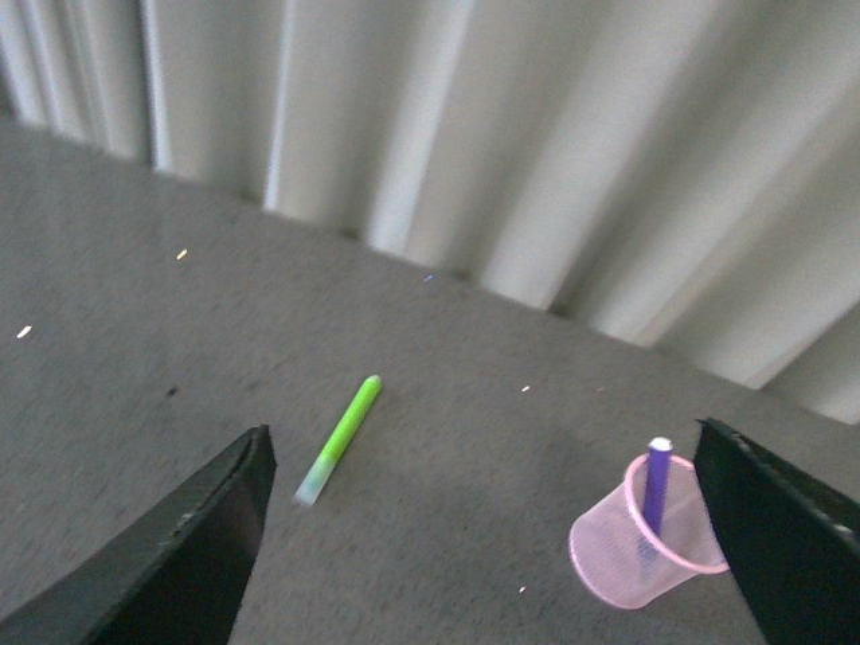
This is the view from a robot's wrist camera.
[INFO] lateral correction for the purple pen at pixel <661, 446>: right
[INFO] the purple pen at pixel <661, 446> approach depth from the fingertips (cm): 20.9
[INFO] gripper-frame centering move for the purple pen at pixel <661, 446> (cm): 15.6 to the right, 19.1 down
